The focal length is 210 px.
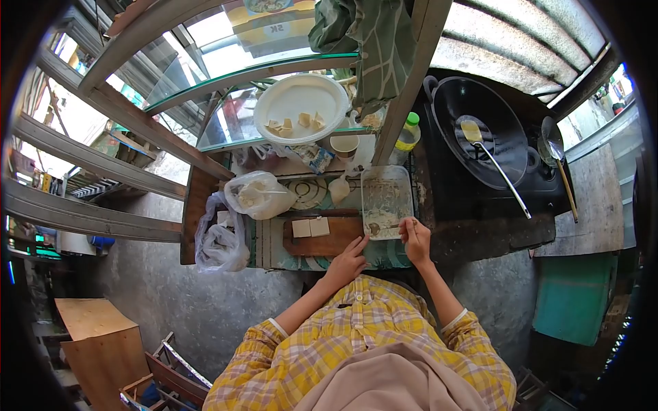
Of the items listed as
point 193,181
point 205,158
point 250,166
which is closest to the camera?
point 205,158

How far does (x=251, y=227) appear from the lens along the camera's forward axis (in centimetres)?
62.0

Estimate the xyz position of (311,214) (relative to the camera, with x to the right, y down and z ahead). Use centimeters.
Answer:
(-5.1, 3.4, 61.2)

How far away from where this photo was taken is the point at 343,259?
1.541 feet

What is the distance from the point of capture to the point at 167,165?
61.99 inches

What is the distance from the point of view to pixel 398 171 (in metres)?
0.571

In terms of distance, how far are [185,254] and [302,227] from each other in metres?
0.353

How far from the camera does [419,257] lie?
0.408 meters

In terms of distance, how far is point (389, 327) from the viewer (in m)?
0.260

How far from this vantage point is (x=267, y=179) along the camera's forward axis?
0.530 meters

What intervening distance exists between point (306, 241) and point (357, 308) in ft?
1.011

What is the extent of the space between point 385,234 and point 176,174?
6.151ft

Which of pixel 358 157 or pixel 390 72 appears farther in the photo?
pixel 358 157

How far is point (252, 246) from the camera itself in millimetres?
604

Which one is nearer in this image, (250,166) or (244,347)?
(244,347)

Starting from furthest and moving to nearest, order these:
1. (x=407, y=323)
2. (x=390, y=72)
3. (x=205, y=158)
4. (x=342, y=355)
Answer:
(x=205, y=158) > (x=407, y=323) > (x=342, y=355) > (x=390, y=72)

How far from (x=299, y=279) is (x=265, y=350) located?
1029mm

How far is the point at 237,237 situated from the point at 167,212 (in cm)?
155.3

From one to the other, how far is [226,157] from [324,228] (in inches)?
17.22

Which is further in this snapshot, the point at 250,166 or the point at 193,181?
the point at 250,166

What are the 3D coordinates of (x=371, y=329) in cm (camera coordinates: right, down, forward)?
(6.1, 18.3, 26.0)

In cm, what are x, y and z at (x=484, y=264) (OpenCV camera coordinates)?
(122.1, 48.9, 127.9)

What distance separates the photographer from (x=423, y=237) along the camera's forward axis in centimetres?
41.3
